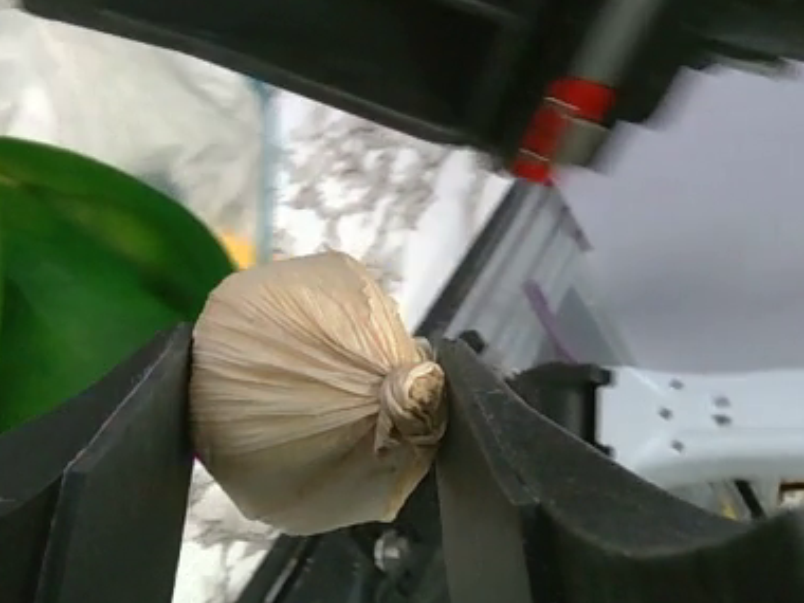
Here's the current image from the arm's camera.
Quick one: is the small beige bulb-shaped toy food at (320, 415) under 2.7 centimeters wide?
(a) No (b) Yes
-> a
